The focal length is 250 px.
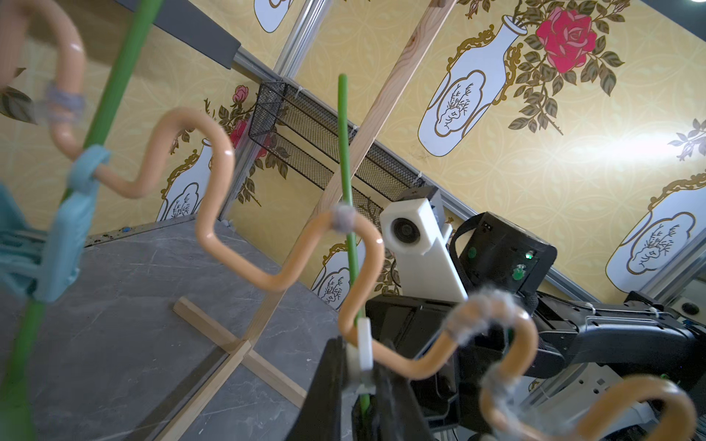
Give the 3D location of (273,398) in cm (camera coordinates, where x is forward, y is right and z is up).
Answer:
(39.6, -13.1, -27.8)

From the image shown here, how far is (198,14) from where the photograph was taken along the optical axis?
25.4 cm

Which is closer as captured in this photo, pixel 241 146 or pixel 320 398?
pixel 320 398

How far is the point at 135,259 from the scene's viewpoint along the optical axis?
0.45 metres

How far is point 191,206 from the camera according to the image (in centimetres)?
65.1

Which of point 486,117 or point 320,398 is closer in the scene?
point 320,398

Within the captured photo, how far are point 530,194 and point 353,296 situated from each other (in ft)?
2.26

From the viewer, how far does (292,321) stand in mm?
551

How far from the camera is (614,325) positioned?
0.753ft

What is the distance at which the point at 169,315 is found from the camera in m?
0.41

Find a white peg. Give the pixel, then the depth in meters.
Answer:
[364, 343], 0.081 meters

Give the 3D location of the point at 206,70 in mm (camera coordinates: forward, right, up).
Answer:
(479, -289, 261)

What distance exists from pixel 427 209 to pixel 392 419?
10.3 centimetres

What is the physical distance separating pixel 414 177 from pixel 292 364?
46.8cm

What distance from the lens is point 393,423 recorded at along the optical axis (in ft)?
0.20

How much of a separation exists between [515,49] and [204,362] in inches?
33.74

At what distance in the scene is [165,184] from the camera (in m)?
0.54

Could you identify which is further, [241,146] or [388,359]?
[241,146]
